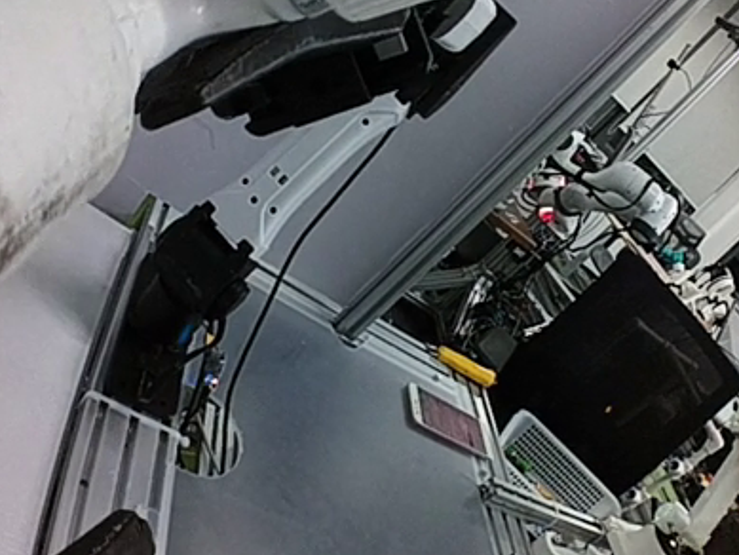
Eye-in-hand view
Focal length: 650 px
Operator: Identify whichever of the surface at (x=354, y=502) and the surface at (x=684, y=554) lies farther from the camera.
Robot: The more distant is the surface at (x=684, y=554).
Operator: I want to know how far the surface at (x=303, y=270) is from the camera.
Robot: Looks like 80.4 cm.
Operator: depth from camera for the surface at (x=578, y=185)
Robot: 207.5 cm.
